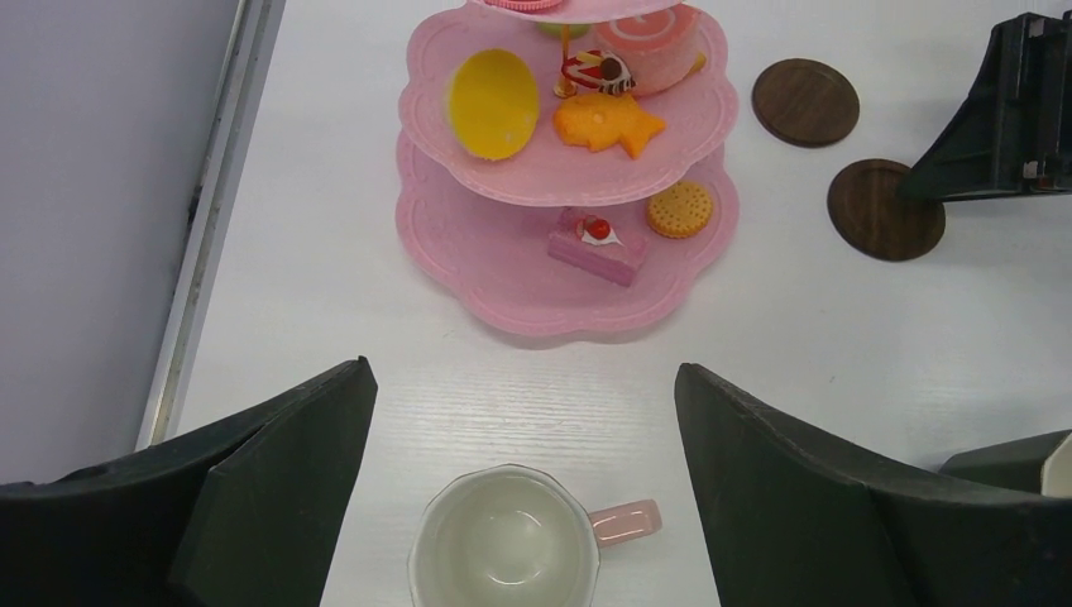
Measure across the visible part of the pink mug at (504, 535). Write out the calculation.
Actual span ≈ 10.7 cm
Opposite edges: (417, 535), (646, 535)
Apparent span = 646 − 417 = 229 px
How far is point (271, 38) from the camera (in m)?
0.496
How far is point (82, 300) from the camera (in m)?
0.363
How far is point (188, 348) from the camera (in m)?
0.399
